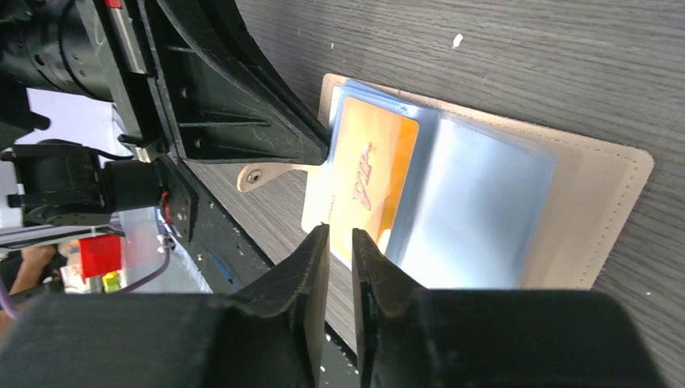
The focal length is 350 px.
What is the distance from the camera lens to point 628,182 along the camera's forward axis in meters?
0.111

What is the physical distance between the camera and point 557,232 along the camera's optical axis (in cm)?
12.8

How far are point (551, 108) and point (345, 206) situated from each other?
0.348 ft

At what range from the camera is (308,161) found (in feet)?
0.650

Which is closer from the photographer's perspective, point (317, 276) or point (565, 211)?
point (317, 276)

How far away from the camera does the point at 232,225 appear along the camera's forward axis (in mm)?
334

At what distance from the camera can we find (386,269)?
9.6 cm

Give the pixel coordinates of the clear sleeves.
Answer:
[476, 201]

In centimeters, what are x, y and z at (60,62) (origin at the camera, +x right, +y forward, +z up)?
(-15.0, 18.3, 7.0)

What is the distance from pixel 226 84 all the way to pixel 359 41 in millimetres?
73

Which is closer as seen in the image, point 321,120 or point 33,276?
point 321,120

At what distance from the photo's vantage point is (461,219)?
15.0 centimetres

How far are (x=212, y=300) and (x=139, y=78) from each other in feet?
0.600

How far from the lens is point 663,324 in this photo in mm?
110

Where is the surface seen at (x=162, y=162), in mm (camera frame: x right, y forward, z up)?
(-225, 431, 41)

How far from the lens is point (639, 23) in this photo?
4.11 inches

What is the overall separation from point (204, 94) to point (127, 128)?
0.150 ft

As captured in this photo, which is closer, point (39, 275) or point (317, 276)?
point (317, 276)

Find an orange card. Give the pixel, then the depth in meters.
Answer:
(367,175), 0.175 meters
